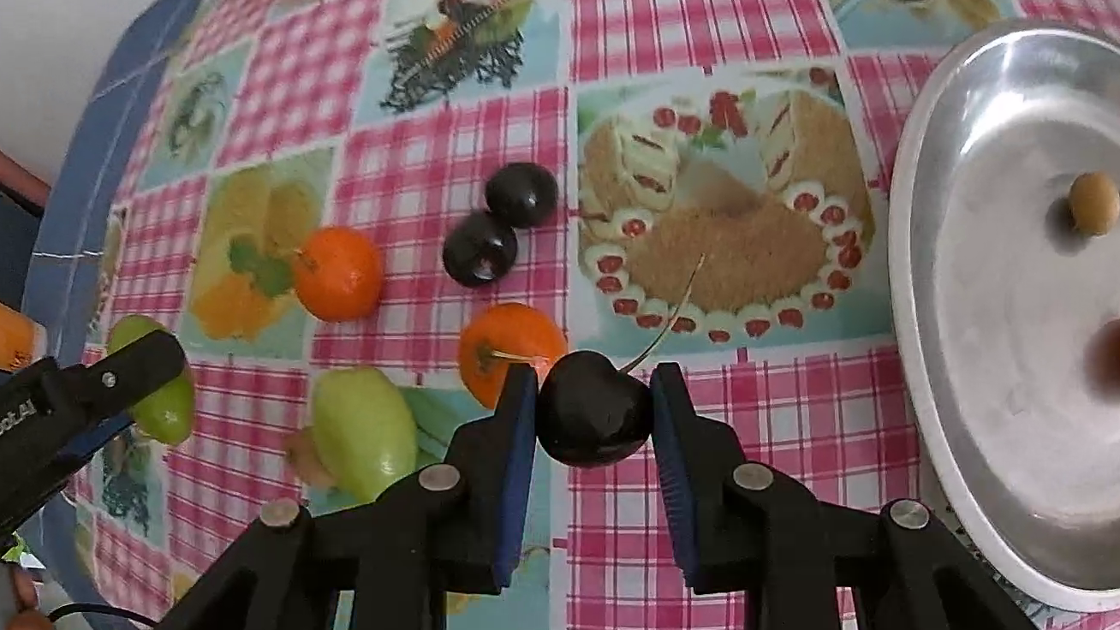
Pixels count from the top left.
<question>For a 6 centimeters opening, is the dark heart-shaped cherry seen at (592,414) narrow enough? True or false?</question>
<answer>true</answer>
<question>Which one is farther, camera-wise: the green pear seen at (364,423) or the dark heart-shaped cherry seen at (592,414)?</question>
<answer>green pear</answer>
